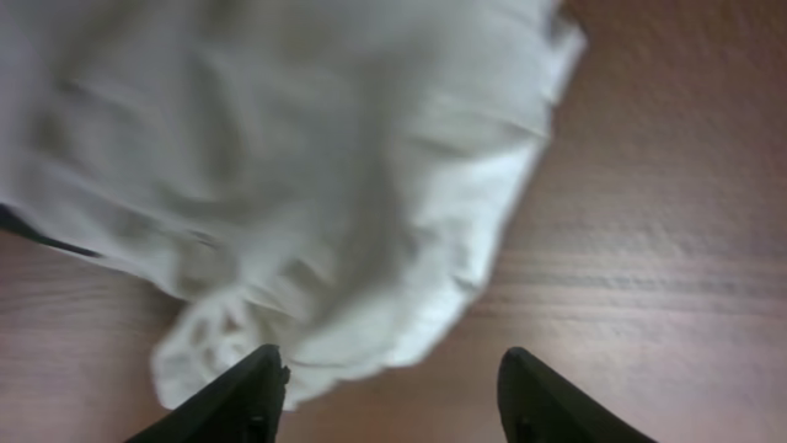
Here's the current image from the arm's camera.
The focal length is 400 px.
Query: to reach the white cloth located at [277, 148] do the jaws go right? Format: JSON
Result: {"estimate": false}
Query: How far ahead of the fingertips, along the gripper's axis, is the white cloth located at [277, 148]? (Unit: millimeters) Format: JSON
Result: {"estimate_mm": 81}
